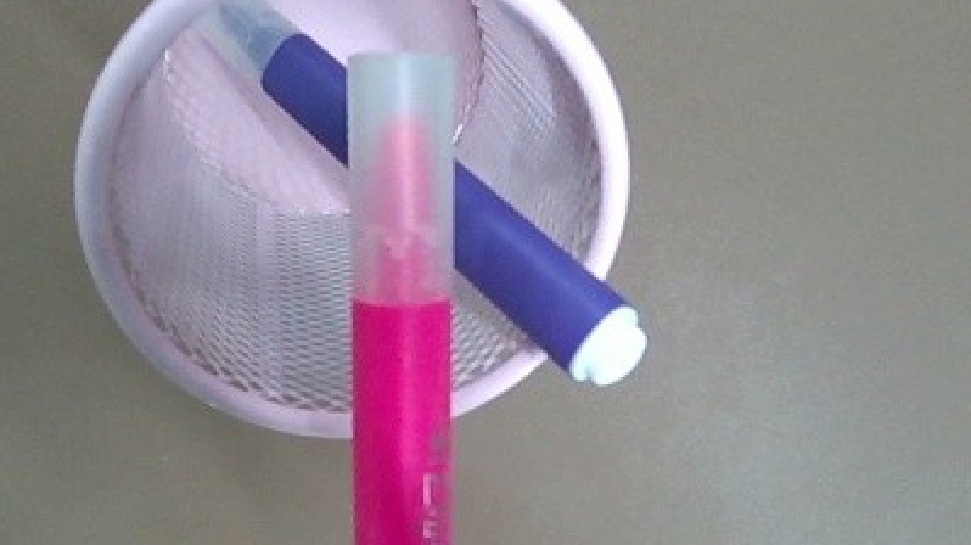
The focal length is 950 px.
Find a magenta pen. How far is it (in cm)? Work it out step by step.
Location: (402, 441)
Endpoints: (354, 469), (451, 469)
Span in pixels = 451 − 354 = 97 px
Real span ≈ 1.4 cm
Distance from the camera = focal length × real span / span in pixels = 950 × 1.4 / 97 = 13.7 cm
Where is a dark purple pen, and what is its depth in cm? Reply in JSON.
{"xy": [500, 246], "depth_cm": 15.5}
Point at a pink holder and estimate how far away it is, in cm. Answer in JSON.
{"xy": [210, 283], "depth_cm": 19.0}
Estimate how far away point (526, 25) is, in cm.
14.7
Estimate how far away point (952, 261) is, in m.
0.313
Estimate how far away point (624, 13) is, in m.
0.246
